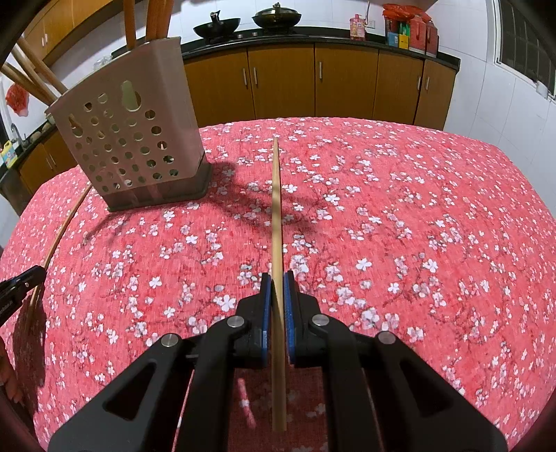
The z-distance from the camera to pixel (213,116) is 1.178 meters.
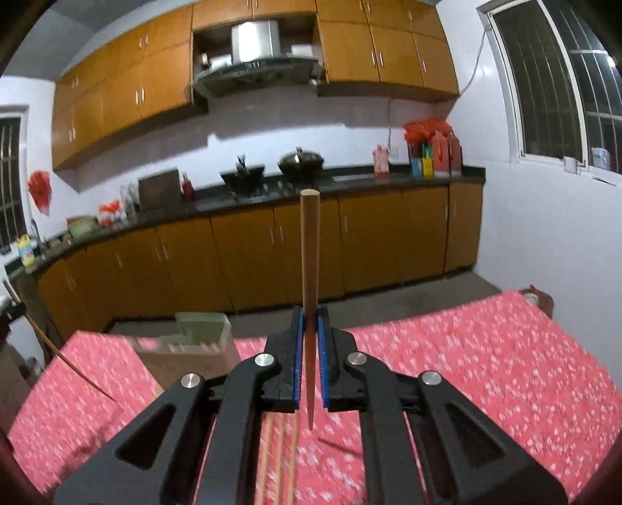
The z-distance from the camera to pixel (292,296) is 1.553 meters.
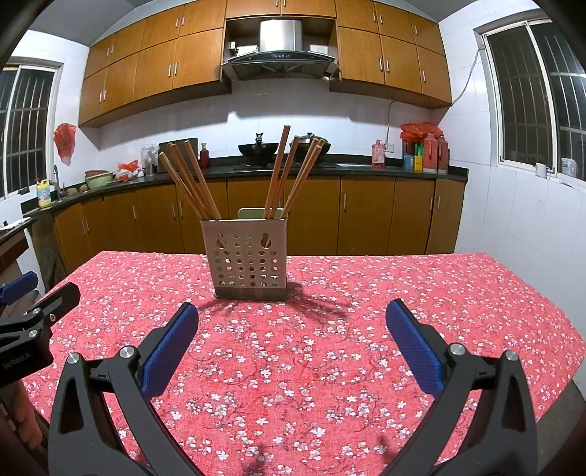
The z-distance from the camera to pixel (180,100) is 1.631 meters.
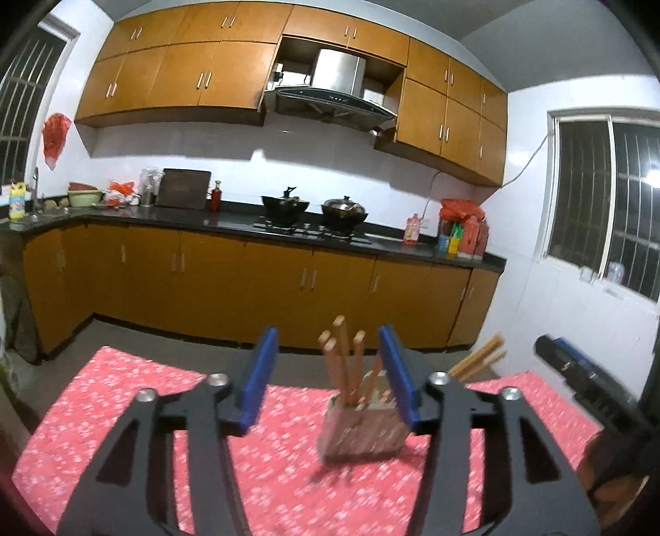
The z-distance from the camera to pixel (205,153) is 1.615 meters.
